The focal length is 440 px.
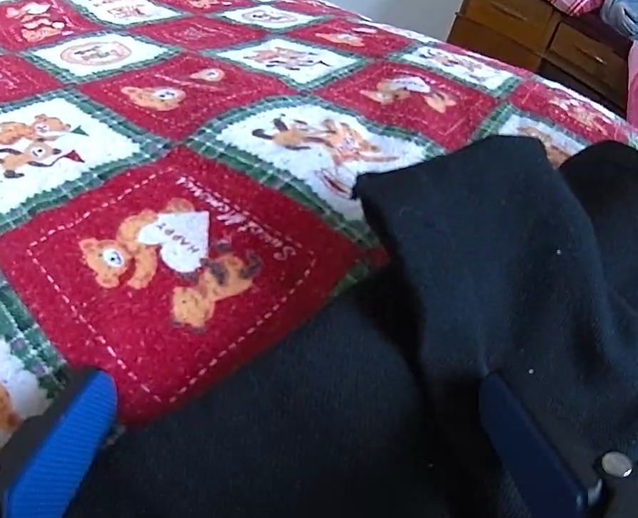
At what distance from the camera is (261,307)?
0.133 meters

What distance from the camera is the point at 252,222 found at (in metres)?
0.153

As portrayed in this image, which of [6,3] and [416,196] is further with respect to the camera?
[6,3]

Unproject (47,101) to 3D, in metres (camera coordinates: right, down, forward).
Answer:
(-0.146, -0.085, 0.192)

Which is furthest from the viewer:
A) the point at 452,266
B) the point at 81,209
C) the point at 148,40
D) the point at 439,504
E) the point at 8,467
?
the point at 148,40

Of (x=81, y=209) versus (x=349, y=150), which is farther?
(x=349, y=150)

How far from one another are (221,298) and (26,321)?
2.43 inches

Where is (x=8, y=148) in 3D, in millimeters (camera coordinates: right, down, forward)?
(-139, -49, 156)

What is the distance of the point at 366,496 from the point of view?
8.7cm

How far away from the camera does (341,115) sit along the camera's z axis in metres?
0.226

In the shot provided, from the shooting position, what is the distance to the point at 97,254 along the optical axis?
0.430 feet

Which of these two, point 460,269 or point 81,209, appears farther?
point 81,209

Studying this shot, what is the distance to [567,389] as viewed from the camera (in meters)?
0.107

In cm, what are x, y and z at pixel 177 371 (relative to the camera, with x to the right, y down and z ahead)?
(-3.9, 3.1, 11.3)

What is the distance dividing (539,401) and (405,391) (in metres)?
0.033

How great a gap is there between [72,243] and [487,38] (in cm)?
147.8

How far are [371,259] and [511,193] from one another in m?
0.052

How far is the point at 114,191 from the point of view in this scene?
153 mm

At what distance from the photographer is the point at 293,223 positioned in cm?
15.5

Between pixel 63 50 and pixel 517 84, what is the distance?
1.155ft

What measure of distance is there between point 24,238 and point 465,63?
1.104ft

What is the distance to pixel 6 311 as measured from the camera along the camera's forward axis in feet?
0.351

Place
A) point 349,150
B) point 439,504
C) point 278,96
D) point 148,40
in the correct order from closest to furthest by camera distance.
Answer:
point 439,504
point 349,150
point 278,96
point 148,40
